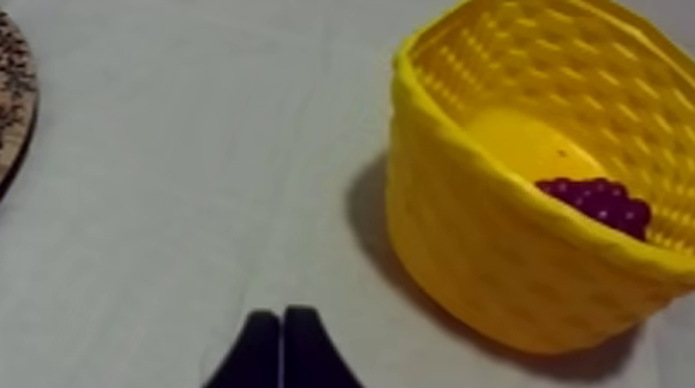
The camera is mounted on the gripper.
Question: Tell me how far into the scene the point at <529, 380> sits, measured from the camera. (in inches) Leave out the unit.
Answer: 12.6

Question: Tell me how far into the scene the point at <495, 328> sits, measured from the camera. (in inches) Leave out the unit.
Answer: 12.5

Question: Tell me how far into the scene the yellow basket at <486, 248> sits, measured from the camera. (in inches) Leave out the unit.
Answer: 11.2

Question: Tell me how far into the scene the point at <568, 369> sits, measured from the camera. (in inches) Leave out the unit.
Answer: 13.0

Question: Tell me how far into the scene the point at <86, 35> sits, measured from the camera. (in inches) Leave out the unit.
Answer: 16.4

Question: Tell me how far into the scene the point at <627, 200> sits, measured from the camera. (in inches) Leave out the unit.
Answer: 14.6

